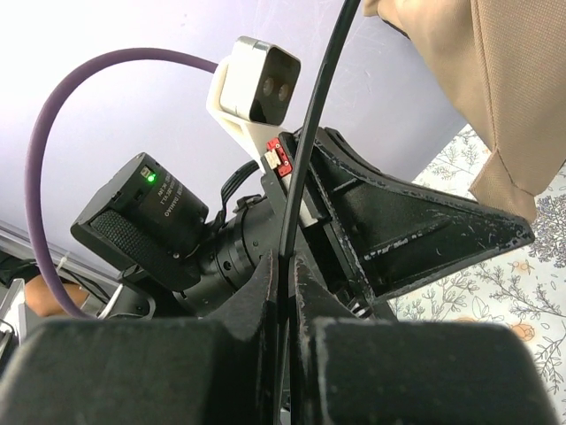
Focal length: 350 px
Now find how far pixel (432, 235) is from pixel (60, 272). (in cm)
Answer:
Pixel (60, 272) and pixel (432, 235) are 62.1 centimeters apart.
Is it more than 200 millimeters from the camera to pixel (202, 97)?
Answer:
yes
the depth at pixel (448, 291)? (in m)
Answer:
Pixel (448, 291) appears at a camera distance of 0.400 meters.
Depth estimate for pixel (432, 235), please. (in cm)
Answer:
The z-distance from the camera to pixel (432, 235) is 16.9 centimeters.
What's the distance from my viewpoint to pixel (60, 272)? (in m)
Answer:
The camera is separated from pixel (60, 272) by 0.582 meters.
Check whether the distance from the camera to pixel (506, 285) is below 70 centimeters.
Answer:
yes
